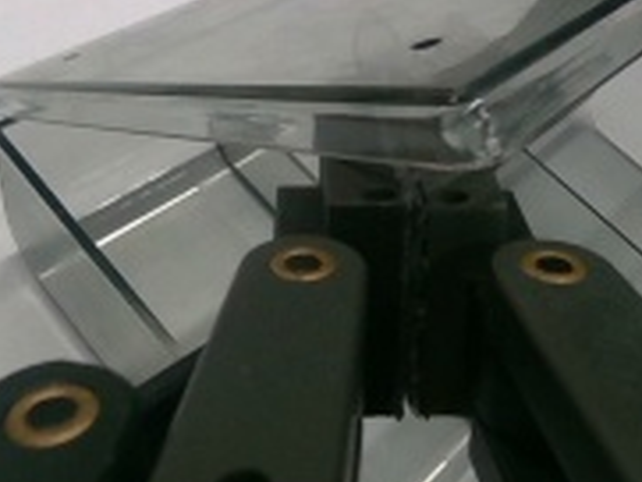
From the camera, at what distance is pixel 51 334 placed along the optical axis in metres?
0.183

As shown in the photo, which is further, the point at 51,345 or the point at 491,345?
the point at 51,345

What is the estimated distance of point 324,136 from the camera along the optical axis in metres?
0.091

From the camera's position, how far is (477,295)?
0.271ft

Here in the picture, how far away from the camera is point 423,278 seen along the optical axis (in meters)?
0.085

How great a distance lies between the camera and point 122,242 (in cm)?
19.8

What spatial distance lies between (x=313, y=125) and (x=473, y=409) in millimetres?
37

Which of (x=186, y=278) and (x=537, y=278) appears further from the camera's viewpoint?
(x=186, y=278)

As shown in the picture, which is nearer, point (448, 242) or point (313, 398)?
point (313, 398)

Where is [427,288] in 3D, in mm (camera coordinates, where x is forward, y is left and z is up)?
(85, -12, -5)

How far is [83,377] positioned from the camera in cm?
6.7

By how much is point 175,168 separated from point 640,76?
14.9 centimetres

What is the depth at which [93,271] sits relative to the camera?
0.149m

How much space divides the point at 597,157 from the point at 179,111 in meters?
0.184

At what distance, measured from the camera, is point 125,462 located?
0.062 m

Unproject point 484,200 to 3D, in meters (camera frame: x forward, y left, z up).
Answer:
(0.085, -0.018, 0.005)

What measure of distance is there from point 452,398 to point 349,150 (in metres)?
0.030

